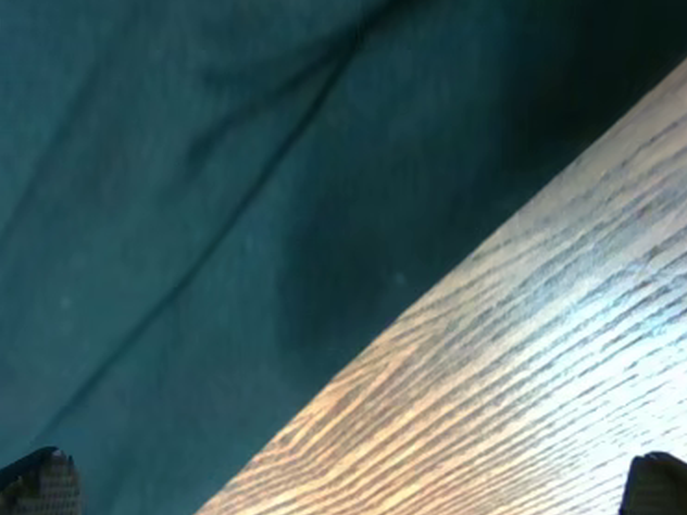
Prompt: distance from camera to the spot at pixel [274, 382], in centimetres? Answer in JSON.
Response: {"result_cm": 19.1}

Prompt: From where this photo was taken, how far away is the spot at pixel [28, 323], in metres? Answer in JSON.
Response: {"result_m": 0.216}

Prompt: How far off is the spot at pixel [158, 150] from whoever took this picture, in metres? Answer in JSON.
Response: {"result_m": 0.169}

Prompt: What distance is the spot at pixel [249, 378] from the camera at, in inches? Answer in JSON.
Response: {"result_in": 7.6}

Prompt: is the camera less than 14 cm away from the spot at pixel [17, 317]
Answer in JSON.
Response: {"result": false}

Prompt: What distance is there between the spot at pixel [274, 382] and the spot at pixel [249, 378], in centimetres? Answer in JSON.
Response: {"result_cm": 0.9}

